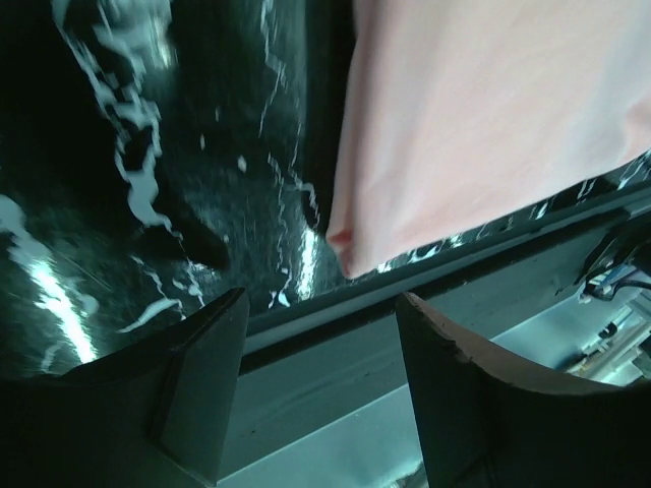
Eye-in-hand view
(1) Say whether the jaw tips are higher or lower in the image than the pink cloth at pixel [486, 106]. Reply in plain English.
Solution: In the image, the jaw tips appear lower than the pink cloth at pixel [486, 106].
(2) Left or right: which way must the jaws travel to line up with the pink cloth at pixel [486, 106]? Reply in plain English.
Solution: In this image, the pink cloth at pixel [486, 106] sits on the gripper's right.
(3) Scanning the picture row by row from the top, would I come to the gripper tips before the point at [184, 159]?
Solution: No.
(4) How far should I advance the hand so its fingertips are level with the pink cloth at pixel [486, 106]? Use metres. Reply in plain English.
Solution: In the gripper's forward direction, the gap from the tips to the pink cloth at pixel [486, 106] measures 0.054 m.
